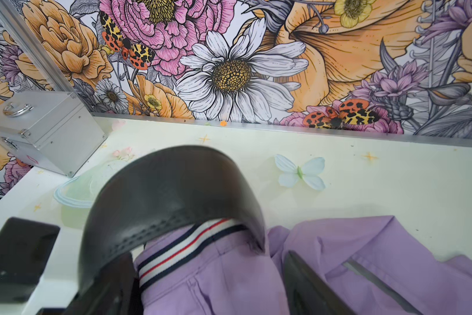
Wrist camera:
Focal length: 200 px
For alignment with the white paper butterfly at (307, 171), would you move the gripper left or right? Answer: Right.
In gripper-forward terms, how far away is the white paper butterfly at (307, 171) from the tips? Measure in centimeters. Answer: 29.7 cm.
